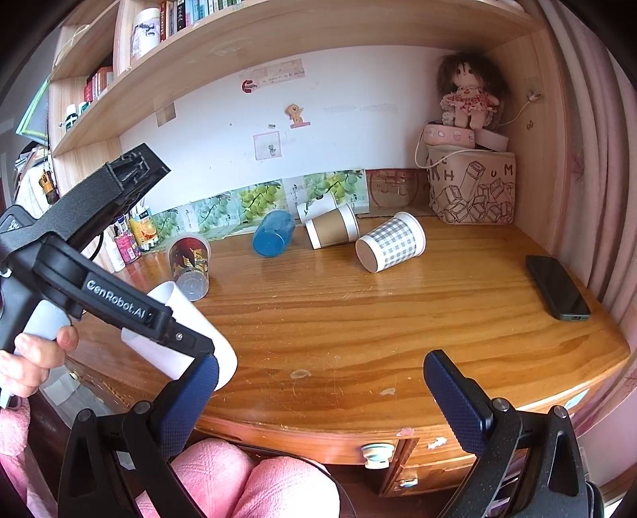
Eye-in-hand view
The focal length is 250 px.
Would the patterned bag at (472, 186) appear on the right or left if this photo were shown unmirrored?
Right.
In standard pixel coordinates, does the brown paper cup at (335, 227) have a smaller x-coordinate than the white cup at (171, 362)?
No.
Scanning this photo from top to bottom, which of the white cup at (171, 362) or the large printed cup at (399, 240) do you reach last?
The white cup.
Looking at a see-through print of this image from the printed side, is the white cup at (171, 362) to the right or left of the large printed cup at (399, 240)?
Left.
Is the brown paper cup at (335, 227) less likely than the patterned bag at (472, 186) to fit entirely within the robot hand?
No.
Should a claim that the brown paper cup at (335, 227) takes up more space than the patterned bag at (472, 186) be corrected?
Yes.
